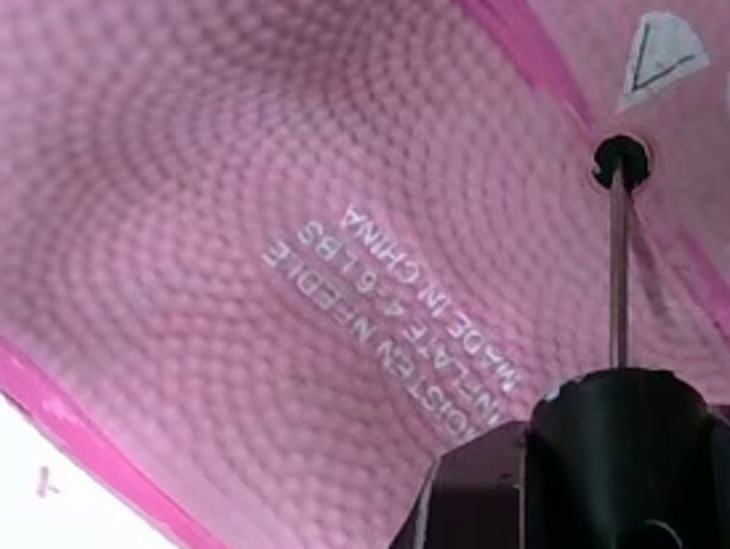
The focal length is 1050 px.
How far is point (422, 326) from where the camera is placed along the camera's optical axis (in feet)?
0.379

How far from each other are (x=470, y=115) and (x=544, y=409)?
0.033 metres

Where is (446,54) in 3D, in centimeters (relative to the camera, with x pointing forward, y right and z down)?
(10.7, 0.8, -2.2)

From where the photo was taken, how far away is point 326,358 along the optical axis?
117mm

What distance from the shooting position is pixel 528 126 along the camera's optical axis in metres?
0.109

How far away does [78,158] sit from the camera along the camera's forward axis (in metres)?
0.108

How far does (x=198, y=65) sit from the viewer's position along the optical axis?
10.0 cm

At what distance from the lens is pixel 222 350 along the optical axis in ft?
0.387

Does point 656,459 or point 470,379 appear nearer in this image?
point 656,459

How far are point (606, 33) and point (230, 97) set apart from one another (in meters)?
0.037

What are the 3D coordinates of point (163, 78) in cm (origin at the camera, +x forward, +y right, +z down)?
(10.1, -1.8, -1.8)

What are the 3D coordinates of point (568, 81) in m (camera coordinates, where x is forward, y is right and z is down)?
(0.107, 0.021, -0.020)

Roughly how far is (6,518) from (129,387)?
4.8 cm

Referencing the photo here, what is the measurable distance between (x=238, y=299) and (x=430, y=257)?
21 mm

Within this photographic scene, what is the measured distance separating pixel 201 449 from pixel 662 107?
2.53 inches

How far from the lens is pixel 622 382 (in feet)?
0.294

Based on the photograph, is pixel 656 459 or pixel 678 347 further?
pixel 678 347

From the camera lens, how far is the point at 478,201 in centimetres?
11.2

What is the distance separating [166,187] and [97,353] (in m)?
0.024

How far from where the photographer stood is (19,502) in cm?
15.8
